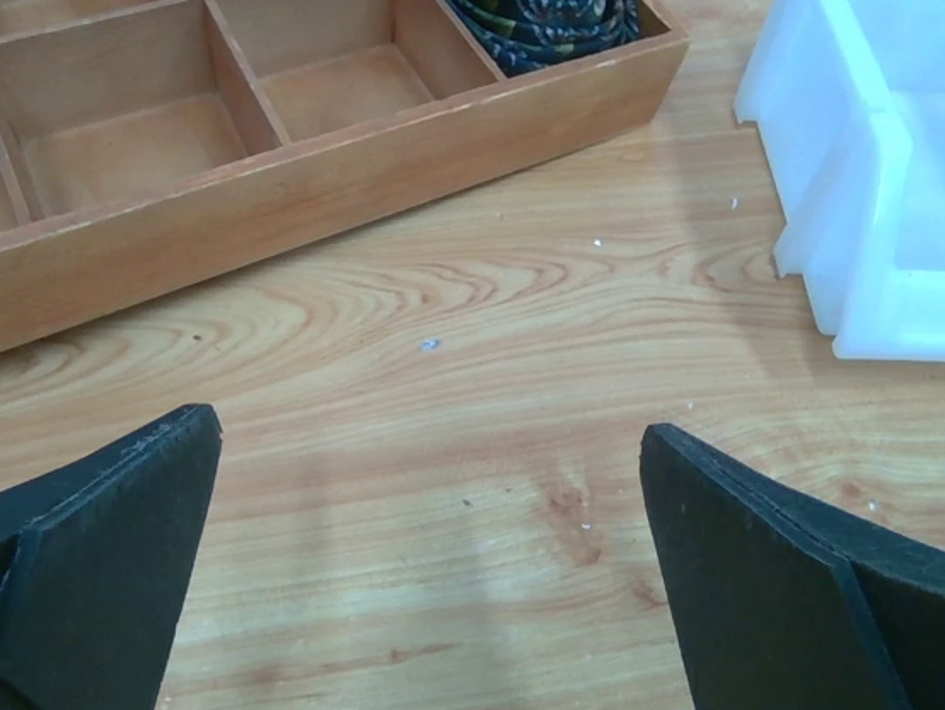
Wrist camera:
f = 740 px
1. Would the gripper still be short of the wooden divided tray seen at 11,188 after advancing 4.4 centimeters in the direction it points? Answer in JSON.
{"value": true}
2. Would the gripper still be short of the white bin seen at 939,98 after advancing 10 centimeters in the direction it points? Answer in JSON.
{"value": true}
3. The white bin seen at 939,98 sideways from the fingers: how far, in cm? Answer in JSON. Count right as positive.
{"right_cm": 23.5}
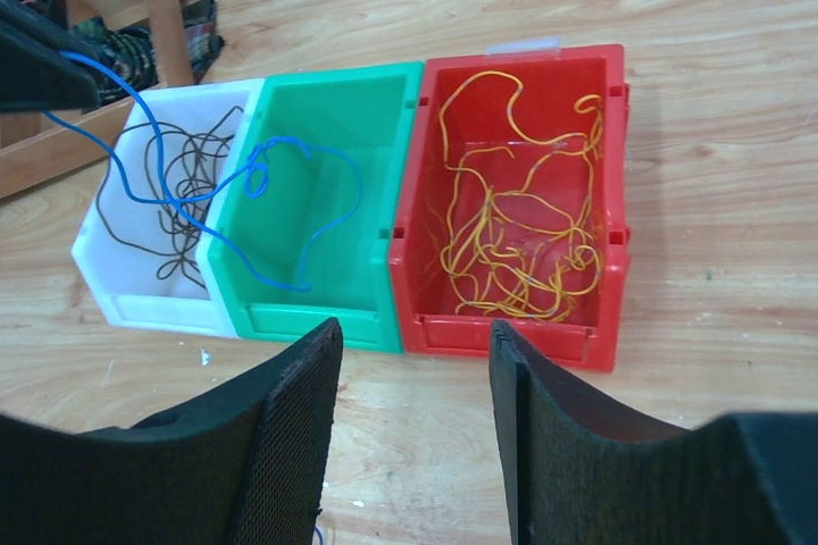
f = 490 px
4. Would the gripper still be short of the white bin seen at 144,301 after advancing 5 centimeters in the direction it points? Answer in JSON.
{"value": true}
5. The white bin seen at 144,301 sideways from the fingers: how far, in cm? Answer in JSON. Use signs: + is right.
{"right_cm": -20.5}
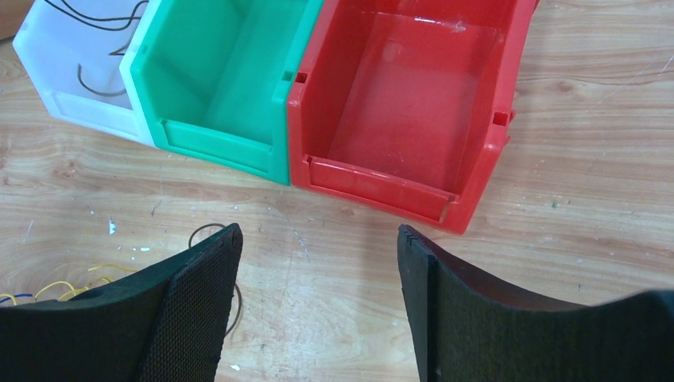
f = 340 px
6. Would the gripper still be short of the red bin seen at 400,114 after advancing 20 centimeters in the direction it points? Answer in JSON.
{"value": false}
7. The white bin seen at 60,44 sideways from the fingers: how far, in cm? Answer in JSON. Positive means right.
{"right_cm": -22.8}
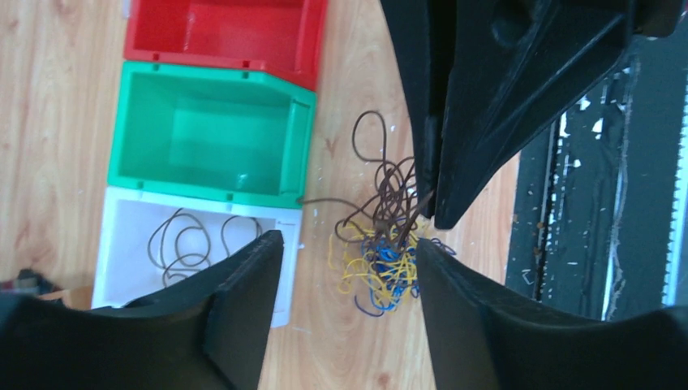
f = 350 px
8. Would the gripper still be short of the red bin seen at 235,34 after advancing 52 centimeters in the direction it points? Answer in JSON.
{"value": false}
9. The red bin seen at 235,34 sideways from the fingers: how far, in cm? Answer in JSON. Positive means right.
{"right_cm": -13.7}
